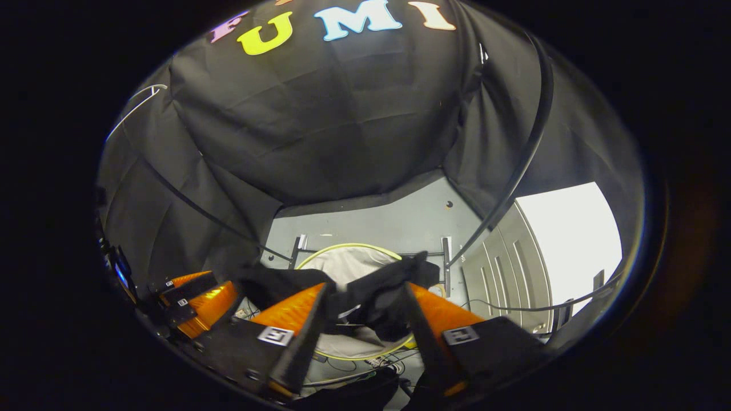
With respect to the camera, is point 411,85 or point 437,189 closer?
point 411,85

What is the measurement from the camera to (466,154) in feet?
2.983

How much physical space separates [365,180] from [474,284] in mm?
815

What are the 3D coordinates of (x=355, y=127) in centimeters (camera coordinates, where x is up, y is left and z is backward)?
(41.8, 5.3, -73.7)

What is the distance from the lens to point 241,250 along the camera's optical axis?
84.3 cm

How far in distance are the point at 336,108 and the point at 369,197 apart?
0.657 metres

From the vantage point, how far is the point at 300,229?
1.117m

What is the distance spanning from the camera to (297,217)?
1.172 metres

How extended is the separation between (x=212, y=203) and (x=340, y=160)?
71.0cm

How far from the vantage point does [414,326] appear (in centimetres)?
9.0

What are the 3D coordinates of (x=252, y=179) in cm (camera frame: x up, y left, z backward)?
(18.8, 62.9, -84.1)

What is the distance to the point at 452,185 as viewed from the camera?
1085 mm

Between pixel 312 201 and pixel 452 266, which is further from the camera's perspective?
pixel 312 201

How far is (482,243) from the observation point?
49.4 cm

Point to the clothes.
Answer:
(388, 285)

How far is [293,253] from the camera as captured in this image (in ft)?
3.299

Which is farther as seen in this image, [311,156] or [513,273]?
[311,156]

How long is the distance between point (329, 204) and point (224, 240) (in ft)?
2.335
